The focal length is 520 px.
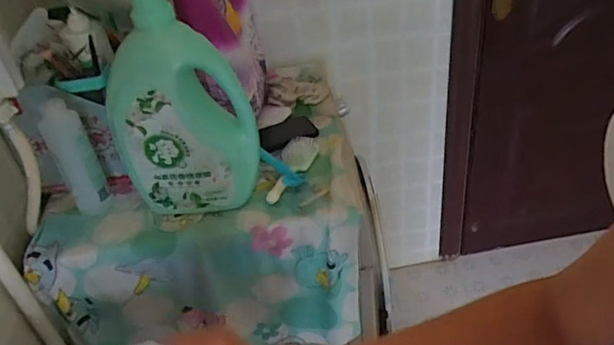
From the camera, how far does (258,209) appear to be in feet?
2.967

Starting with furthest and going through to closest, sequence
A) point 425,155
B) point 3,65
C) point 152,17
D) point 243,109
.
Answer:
1. point 425,155
2. point 243,109
3. point 152,17
4. point 3,65

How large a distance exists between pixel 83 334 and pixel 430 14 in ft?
3.358

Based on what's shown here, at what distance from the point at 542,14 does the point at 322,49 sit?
0.559 m

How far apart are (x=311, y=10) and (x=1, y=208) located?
790 mm

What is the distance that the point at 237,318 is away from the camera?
3.211 ft

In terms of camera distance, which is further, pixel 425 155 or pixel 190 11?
pixel 425 155

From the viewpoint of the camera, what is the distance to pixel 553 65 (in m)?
1.396

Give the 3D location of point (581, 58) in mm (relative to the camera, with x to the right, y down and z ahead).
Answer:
(772, -321, 1415)

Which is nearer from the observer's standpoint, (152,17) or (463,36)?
(152,17)

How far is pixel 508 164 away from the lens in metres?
1.633

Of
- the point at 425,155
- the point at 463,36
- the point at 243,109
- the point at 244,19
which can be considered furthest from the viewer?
the point at 425,155

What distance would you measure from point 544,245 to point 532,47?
82.3cm

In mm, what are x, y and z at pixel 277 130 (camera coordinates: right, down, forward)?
(-58, -85, 1050)

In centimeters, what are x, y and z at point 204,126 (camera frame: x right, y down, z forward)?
(-15.9, -7.1, 81.7)

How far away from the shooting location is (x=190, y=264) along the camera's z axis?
880 millimetres

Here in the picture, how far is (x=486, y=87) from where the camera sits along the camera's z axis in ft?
4.577

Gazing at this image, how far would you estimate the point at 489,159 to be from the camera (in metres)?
1.606

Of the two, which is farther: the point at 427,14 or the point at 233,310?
the point at 427,14

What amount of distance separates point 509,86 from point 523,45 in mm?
133

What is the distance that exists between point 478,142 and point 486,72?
0.882 ft

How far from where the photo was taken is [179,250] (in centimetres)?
85.8

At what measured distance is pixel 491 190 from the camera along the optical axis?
1.692 metres
